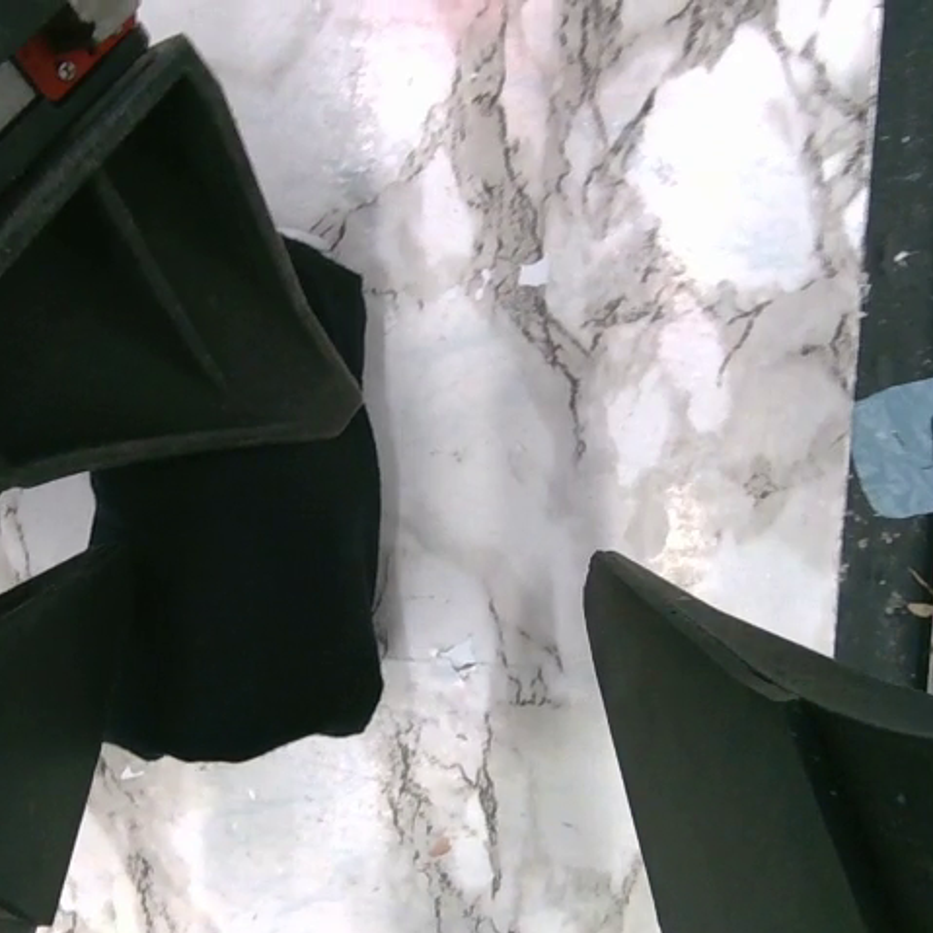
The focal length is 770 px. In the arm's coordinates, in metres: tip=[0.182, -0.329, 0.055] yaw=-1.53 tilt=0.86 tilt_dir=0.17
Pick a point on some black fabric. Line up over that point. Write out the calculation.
Black fabric: pixel (254, 544)
Spot straight below the gripper: (363, 565)
Error right in the picture ≈ -0.019 m
Error up in the picture ≈ 0.006 m
Picture right, in the arm's axes = (cos(yaw), sin(yaw)) = (cos(-1.53), sin(-1.53)) = (0.041, -0.999)
Picture up, in the arm's axes = (-sin(yaw), cos(yaw)) = (0.999, 0.041)
Move = error right × picture right + error up × picture up = -0.019 × (0.041, -0.999) + 0.006 × (0.999, 0.041) = (0.005, 0.019) m
New position = tip + move = (0.182, -0.329) + (0.005, 0.019) = (0.187, -0.310) m
Distance to move = √(0.005² + 0.019²) = 0.01965 m
Lined up before the move (within 0.02 m)? 0.01965 < 0.02, so yes
